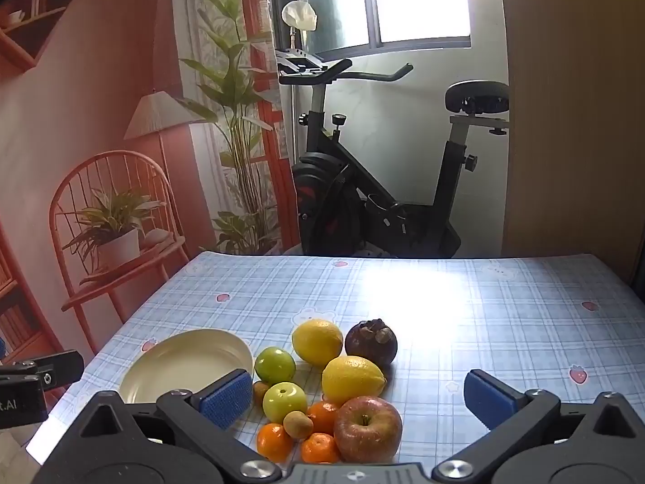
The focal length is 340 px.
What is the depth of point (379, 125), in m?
1.38
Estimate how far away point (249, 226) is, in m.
1.19
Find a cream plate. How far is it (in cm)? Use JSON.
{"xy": [189, 361], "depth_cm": 42.5}
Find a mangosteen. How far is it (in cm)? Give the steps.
Pixel: (372, 340)
Edges: (349, 331), (397, 349)
Size in pixels = sqrt((397 - 349)^2 + (349 - 331)^2) = 51 px
Real size ≈ 6.0 cm
Depth = focal length * real size / size in pixels = 340 * 6.0 / 51 = 40.0 cm
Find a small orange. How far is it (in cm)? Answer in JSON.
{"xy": [319, 448], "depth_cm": 28.5}
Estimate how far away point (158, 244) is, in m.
0.92
